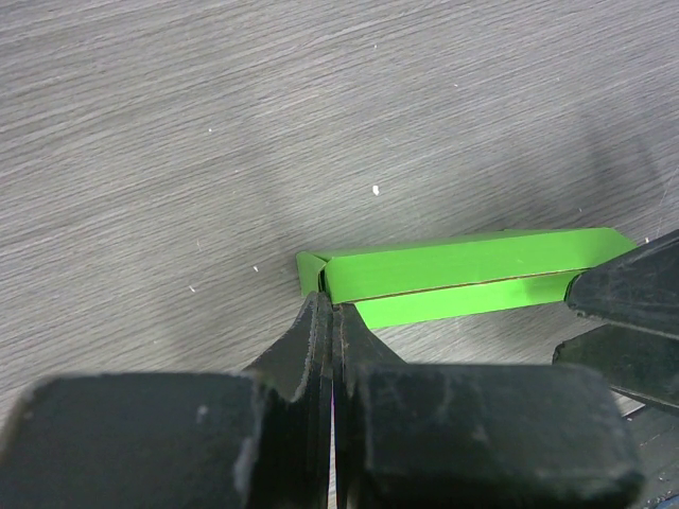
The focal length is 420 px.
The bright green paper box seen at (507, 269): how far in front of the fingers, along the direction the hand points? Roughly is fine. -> 1 cm.
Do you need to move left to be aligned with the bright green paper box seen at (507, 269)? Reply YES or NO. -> NO.
